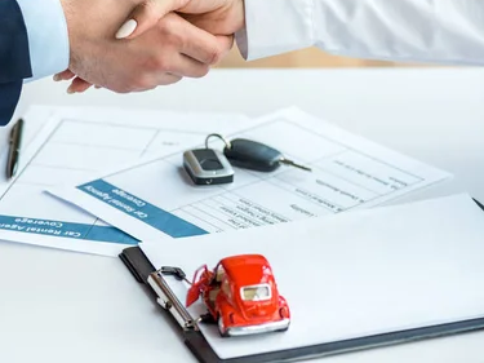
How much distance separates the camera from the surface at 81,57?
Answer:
1.647 metres.
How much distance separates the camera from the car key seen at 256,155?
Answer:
1.548 metres.
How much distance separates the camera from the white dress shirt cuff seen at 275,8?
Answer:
1.642 metres.
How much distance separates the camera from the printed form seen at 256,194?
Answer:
1.504 metres.
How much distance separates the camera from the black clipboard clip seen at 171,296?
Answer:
1.318 metres.
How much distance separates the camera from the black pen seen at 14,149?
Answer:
1.575 metres.
